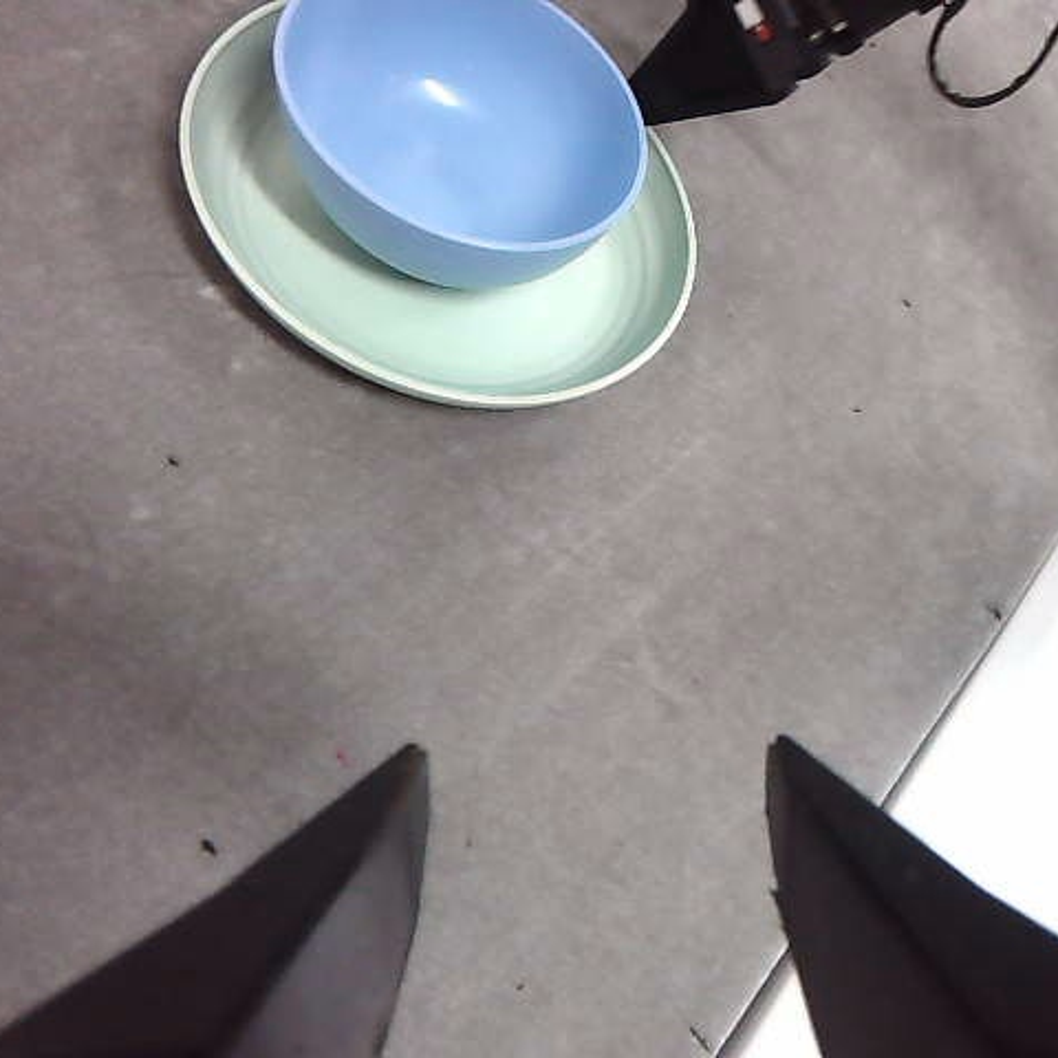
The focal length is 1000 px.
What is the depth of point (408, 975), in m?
0.288
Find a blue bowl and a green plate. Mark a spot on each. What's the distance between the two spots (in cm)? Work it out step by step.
Blue bowl: at (468, 142), depth: about 42.5 cm
Green plate: at (552, 340), depth: about 40.2 cm
Offset in the image plane: about 9.5 cm
Depth offset = 42.5 - 40.2 = 2.3 cm
Straight-line distance = sqrt(offset in the image plane^2 + depth offset^2) = sqrt(9.5^2 + 2.3^2) = 9.8 cm
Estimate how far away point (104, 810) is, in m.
0.276
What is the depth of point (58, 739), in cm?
27.9
